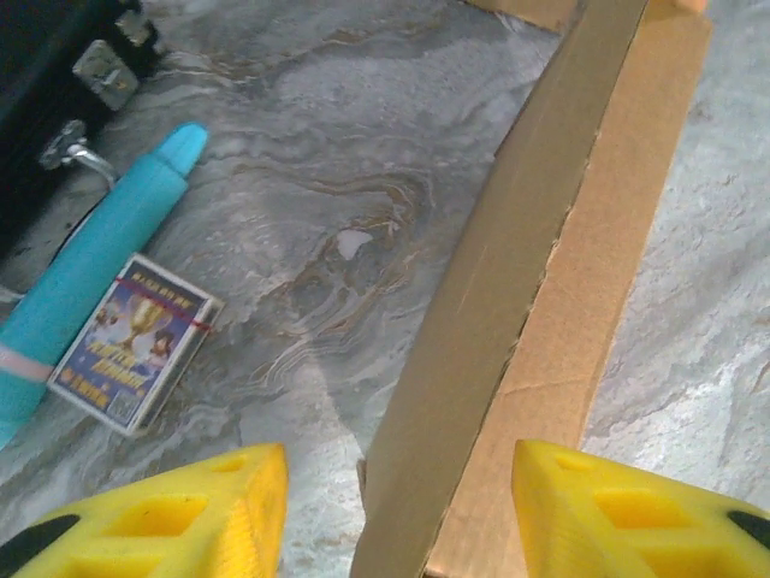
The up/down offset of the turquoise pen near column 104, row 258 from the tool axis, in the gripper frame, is 0.028 metres down.
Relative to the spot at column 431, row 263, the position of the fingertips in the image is lower.
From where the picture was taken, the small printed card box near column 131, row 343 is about 0.266 metres away.
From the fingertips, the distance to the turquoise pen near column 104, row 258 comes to 0.249 metres.
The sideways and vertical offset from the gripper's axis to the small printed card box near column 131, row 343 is 0.150 metres left and 0.071 metres down.
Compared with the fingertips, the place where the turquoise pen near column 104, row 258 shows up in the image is higher.
